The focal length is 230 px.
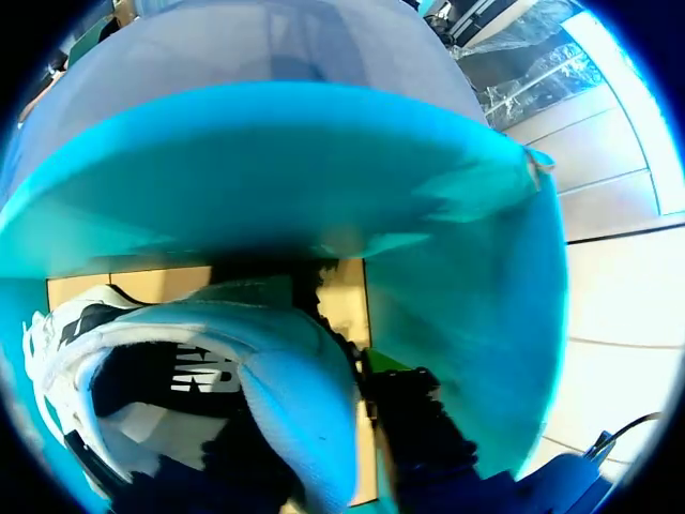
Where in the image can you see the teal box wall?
(268, 161)

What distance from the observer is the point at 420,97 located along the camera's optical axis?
0.677ft

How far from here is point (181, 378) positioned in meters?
0.092

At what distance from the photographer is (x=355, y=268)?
0.538 feet

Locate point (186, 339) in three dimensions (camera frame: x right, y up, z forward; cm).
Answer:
(-5.1, -2.6, 5.9)

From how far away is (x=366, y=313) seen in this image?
16.4cm

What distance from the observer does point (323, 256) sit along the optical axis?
0.476 feet

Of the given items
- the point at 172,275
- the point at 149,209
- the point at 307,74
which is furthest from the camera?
the point at 307,74

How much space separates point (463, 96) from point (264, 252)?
0.352m

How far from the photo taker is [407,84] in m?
0.204

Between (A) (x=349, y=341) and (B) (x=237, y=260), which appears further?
(A) (x=349, y=341)

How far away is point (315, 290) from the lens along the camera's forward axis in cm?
15.6

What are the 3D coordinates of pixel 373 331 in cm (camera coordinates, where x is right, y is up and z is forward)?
(2.3, -5.0, 15.7)

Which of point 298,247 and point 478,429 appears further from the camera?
point 298,247

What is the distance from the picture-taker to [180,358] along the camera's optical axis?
0.305 feet

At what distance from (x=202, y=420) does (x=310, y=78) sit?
291mm

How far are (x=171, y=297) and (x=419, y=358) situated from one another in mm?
165

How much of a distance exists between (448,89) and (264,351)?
1.198 feet
